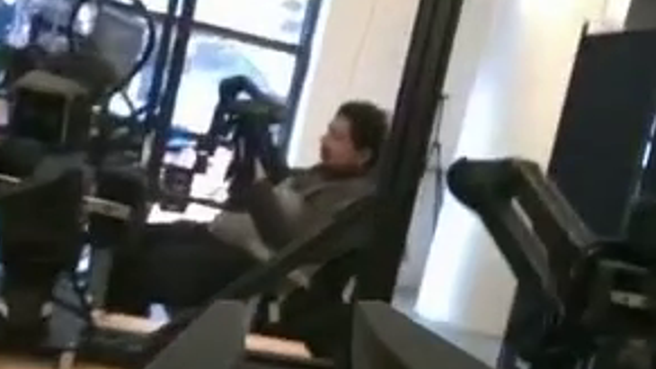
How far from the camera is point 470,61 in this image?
454.3 cm

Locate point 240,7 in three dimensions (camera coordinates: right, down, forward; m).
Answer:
(-0.578, -1.137, 4.712)

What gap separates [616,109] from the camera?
2.842 meters

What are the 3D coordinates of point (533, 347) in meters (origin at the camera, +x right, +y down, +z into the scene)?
(0.236, 0.192, 0.882)

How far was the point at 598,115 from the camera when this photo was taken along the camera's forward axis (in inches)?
115.28

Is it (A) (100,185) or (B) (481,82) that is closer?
(A) (100,185)

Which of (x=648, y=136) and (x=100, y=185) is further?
(x=648, y=136)

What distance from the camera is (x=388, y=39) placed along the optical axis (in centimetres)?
484.3

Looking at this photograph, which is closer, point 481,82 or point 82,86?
point 82,86

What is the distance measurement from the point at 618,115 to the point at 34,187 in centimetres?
265.8

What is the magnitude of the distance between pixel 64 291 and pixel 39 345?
59 mm

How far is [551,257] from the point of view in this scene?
2.824ft

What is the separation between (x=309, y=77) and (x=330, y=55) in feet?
0.637

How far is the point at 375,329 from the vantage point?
9.7cm

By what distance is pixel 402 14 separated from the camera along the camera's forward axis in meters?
4.862

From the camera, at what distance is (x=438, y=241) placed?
176.45 inches

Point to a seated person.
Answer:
[298, 205]
